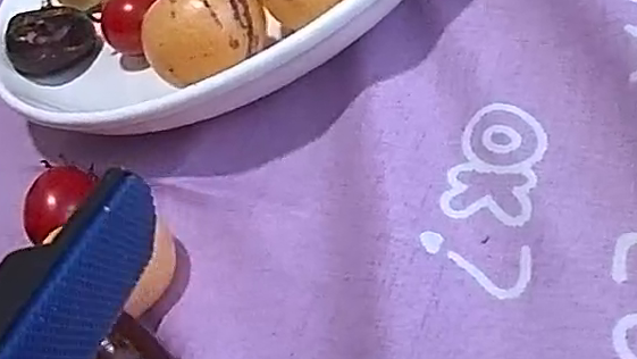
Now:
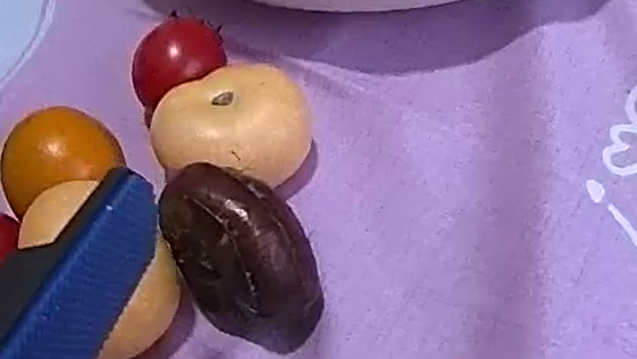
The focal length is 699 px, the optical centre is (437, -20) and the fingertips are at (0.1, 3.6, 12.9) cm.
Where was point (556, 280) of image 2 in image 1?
[396, 340]
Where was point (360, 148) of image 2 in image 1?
[224, 248]
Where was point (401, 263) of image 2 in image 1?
[271, 347]
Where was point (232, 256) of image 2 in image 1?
out of view
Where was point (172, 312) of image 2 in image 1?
out of view
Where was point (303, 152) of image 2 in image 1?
[170, 266]
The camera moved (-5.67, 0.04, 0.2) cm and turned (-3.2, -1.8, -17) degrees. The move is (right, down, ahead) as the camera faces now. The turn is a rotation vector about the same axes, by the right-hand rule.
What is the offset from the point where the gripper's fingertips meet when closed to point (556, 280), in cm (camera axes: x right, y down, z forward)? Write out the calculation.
In image 1: (396, 340)
Lens distortion: too large to triangulate
Depth by eye ≈ 16.0 cm
Right of the camera ≈ 3.0 cm
Down from the camera ≈ 7.4 cm
Offset = (right, down, depth) - fingertips = (3.0, 7.4, 16.0) - (0.1, 3.6, 12.9) = (2.9, 3.8, 3.1) cm
Would closing now pinch that exact spot? no
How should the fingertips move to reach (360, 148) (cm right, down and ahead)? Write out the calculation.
In image 1: (224, 248)
Lens distortion: too large to triangulate
Depth by eye ≈ 20.0 cm
Right of the camera = (x - centre x) × depth / focal length = (360 - 437) × 20.0 / 699 = -2.2 cm
Down from the camera = (y - centre y) × depth / focal length = (148 - (-20)) × 20.0 / 699 = 4.8 cm
Offset = (right, down, depth) - fingertips = (-2.2, 4.8, 20.0) - (0.1, 3.6, 12.9) = (-2.3, 1.2, 7.1) cm
Would closing now pinch that exact spot? no
